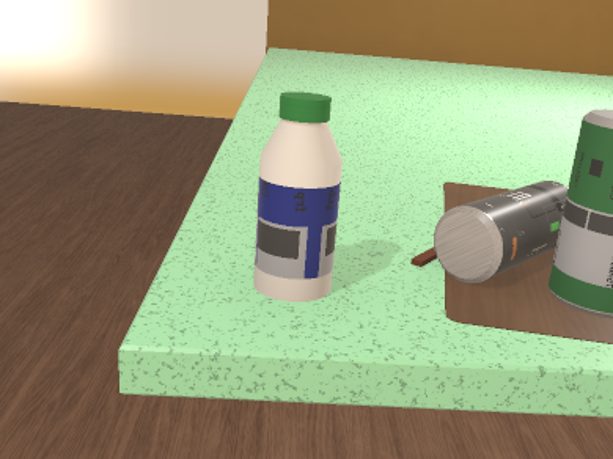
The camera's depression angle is 19°.
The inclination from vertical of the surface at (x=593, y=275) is 0°.
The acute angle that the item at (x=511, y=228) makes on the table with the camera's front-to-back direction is 42°.
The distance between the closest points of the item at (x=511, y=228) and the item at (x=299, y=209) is 78 mm.
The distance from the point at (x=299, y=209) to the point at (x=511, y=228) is 149 mm.
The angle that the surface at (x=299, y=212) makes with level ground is 90°.
